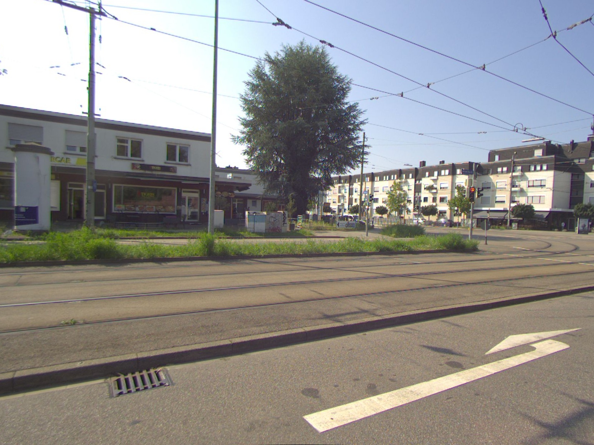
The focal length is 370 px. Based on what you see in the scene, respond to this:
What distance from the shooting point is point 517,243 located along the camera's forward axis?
70.2ft

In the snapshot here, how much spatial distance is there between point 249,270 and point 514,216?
69.1m

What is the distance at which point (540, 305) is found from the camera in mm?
6695

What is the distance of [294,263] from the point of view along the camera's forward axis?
10.7m

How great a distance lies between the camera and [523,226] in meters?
60.7

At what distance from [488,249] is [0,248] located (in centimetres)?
1853

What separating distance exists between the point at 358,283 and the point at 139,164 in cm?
2223

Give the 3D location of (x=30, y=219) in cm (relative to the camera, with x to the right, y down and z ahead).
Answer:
(-1248, -14, 1733)

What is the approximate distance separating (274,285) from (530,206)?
222 ft

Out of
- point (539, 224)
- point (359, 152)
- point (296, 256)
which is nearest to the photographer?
point (296, 256)

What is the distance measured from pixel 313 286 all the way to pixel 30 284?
5.26m

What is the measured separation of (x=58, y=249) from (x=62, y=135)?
1795cm

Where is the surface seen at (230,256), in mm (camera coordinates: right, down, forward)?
(-2049, 999, 11266)

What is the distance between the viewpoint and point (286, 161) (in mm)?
40198

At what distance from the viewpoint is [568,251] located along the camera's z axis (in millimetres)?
17561

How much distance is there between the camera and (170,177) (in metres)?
26.7

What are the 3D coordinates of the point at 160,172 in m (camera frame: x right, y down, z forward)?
(-9.90, -3.44, 26.66)

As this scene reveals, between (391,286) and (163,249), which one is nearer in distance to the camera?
(391,286)

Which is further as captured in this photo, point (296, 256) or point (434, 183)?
point (434, 183)

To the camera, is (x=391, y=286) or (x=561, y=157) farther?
(x=561, y=157)

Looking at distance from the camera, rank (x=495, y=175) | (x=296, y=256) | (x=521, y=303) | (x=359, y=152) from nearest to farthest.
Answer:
(x=521, y=303) < (x=296, y=256) < (x=359, y=152) < (x=495, y=175)

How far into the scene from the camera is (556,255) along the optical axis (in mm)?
15462

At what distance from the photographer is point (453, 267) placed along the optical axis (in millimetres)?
10759
